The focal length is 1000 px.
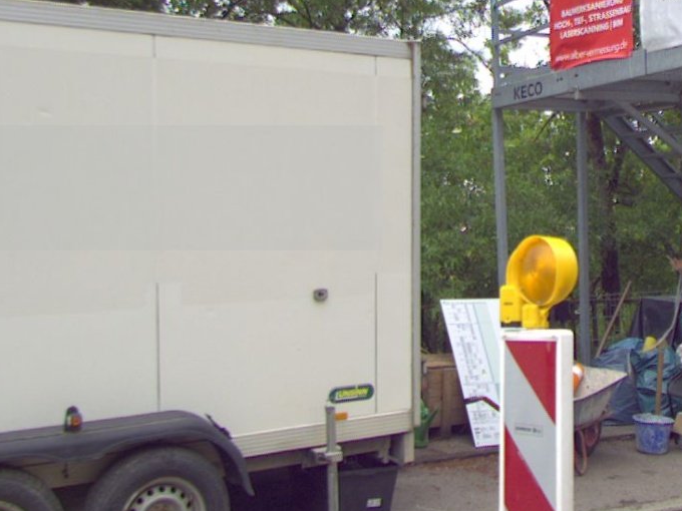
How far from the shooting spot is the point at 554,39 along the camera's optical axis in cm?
758

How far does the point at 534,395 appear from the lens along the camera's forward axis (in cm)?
668

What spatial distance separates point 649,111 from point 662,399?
2182 millimetres

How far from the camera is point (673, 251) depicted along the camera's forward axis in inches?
324

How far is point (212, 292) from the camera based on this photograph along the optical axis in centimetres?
487

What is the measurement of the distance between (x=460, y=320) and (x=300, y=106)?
320 cm

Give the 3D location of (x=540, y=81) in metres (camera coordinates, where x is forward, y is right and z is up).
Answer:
(7.80, 1.59, 1.34)

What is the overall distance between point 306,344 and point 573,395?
261 centimetres

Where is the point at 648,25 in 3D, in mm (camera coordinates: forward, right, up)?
(6564, 2093, 1510)

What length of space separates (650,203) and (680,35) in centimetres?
753

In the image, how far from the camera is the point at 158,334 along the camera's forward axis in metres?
4.76

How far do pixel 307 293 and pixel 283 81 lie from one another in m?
1.02

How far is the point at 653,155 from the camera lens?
9.16 m

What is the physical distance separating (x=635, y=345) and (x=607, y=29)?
9.36 ft

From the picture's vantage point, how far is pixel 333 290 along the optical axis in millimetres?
5173

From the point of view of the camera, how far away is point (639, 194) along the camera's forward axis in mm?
13534

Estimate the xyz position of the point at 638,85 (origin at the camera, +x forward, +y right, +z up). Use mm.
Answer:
(7587, 2335, 1290)

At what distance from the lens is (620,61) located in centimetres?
686
